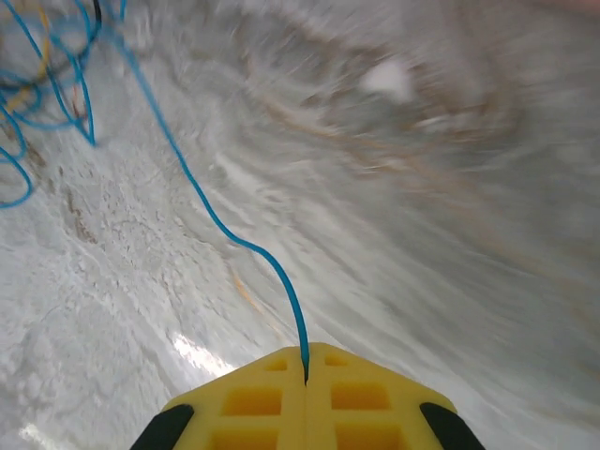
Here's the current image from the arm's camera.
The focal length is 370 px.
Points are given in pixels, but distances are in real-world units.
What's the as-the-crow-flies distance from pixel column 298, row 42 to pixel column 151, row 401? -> My estimate is 18.2 cm.
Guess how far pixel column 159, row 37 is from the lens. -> That's 18.7 cm.
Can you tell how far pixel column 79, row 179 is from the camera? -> The depth is 19.1 cm.
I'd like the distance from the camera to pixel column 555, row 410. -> Close to 13.3 cm.
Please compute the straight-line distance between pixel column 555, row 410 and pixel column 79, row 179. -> ~23.7 cm
